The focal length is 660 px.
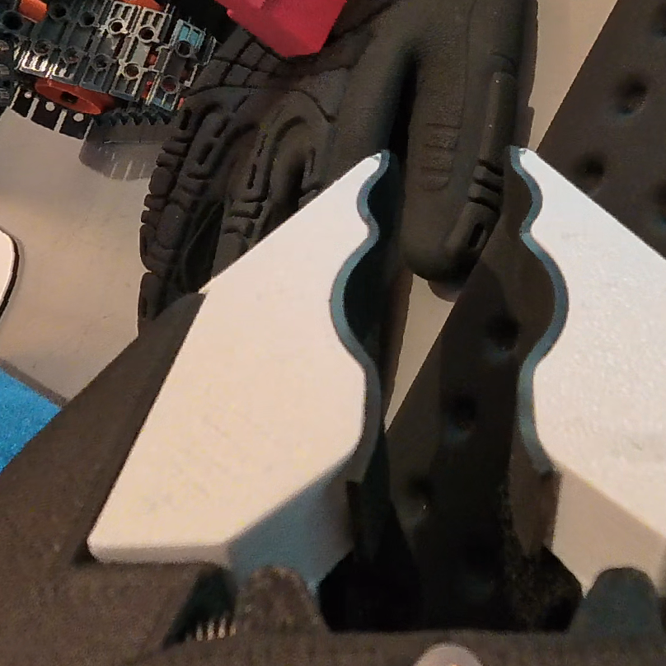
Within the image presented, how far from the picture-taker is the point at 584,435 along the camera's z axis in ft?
0.235

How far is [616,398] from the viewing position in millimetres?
75

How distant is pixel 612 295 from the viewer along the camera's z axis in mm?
88

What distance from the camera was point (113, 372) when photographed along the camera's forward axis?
3.52 inches

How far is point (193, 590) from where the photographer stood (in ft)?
0.221

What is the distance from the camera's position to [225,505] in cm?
7.3

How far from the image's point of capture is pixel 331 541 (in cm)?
7.6
